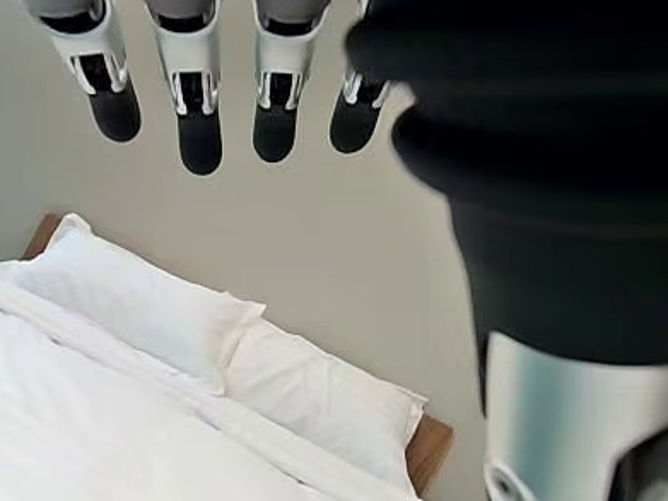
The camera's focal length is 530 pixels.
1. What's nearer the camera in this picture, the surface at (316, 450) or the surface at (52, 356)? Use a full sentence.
Of the surface at (316, 450) and the surface at (52, 356), the one in front from the camera's view is the surface at (52, 356).
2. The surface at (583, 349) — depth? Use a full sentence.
The surface at (583, 349) appears at a camera distance of 98 mm.
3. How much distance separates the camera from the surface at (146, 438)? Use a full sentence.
In camera coordinates, the surface at (146, 438) has a depth of 709 mm.
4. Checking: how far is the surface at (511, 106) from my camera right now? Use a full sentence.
The surface at (511, 106) appears at a camera distance of 66 mm.
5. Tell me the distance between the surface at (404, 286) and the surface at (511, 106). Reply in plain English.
Straight-line distance, the surface at (404, 286) to the surface at (511, 106): 1262 mm.
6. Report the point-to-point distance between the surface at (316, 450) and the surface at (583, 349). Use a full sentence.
A straight line from the surface at (316, 450) to the surface at (583, 349) would be 1012 mm long.
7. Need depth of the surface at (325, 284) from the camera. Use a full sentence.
From the lens, the surface at (325, 284) is about 1319 mm away.
